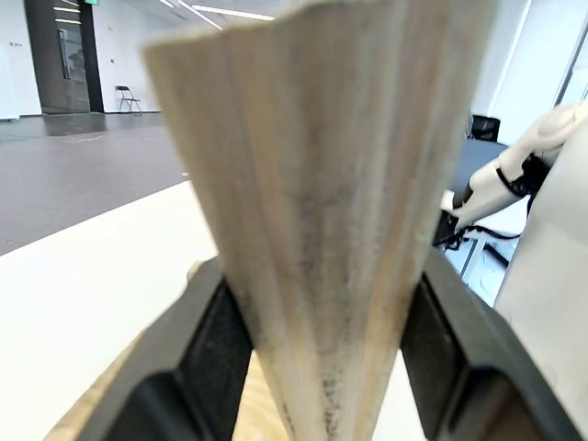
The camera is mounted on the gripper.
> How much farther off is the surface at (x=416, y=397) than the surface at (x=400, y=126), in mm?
23 mm.
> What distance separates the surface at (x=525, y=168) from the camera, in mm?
415 mm.
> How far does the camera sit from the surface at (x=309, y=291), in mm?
62 mm.
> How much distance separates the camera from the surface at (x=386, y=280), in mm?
64 mm.
